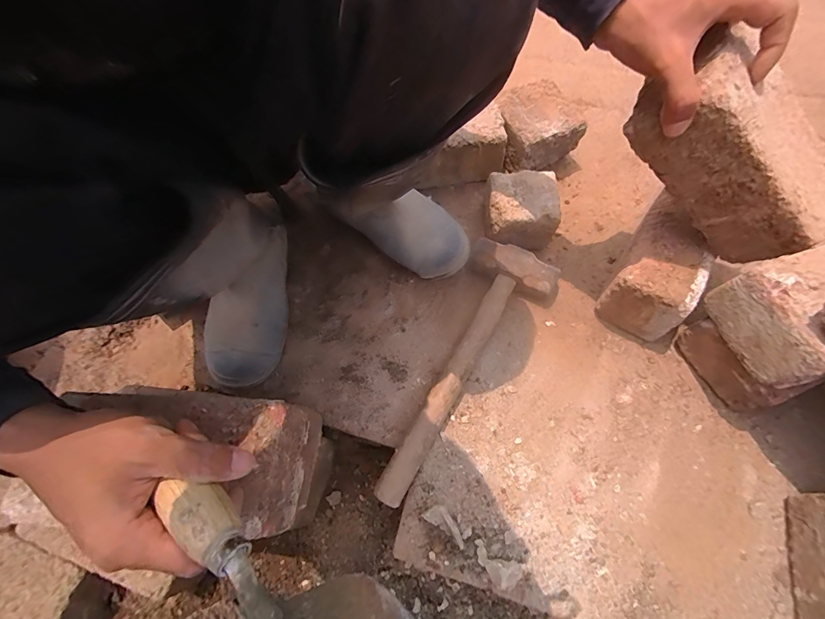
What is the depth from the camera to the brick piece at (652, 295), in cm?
44.9
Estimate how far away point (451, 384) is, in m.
0.43
